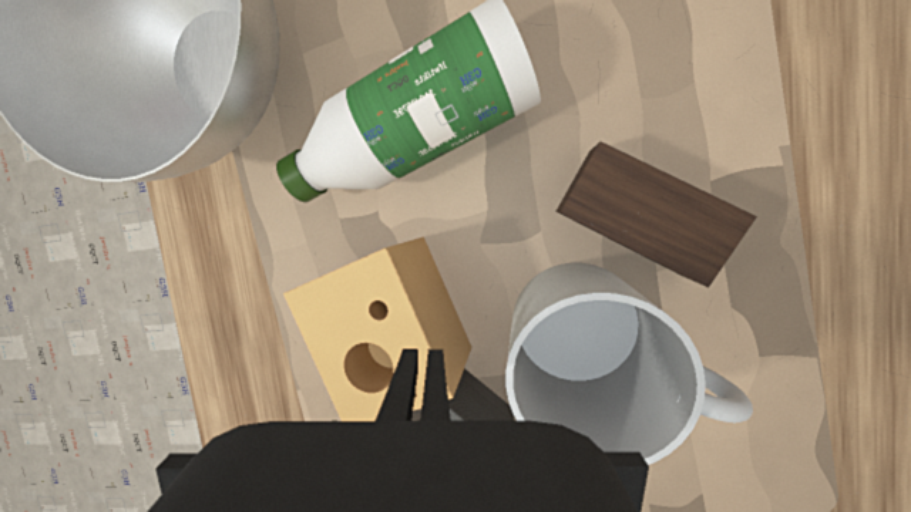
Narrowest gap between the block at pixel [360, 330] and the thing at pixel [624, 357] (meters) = 0.03
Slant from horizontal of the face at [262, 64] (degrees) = 77
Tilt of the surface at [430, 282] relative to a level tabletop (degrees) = 90
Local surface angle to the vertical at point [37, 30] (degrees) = 18
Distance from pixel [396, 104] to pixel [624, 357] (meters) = 0.20
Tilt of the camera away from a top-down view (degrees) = 13
